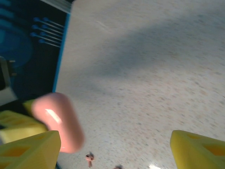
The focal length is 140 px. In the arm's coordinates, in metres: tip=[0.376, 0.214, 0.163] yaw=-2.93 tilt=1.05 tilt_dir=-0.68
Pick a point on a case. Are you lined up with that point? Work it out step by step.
Case: at (58, 121)
Where the gripper would land if lowered vertically: (196, 130)
Offset right in the picture ≈ -0.048 m
Offset up in the picture ≈ 0.011 m
Picture right, in the arm's axes = (cos(yaw), sin(yaw)) = (cos(-2.93), sin(-2.93)) = (-0.978, -0.210)
Picture up, in the arm's axes = (-sin(yaw), cos(yaw)) = (0.210, -0.978)
Move = offset right × picture right + offset up × picture up = -0.048 × (-0.978, -0.210) + 0.011 × (0.210, -0.978) = (0.049, -0.001) m
New position = tip + move = (0.376, 0.214) + (0.049, -0.001) = (0.425, 0.213) m
Length of the move = √(0.049² + (-0.001)²) = 0.049 m
Lined up (within 0.02 m)? 0.049 ≥ 0.02, so no
